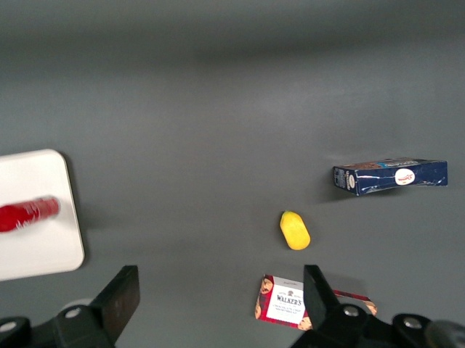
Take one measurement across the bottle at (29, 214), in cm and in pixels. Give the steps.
Physical span ≈ 4.7 cm
Edge pixels: (26, 200), (31, 223)
Span in the image = √((31 − 26)² + (223 − 200)²) = 24 px
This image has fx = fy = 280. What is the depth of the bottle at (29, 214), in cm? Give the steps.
Depth = focal length × physical span ÷ span in the image = 280 × 4.7 ÷ 24 = 54.8 cm
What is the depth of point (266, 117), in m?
0.59
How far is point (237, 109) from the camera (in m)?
0.59
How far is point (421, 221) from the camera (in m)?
0.60
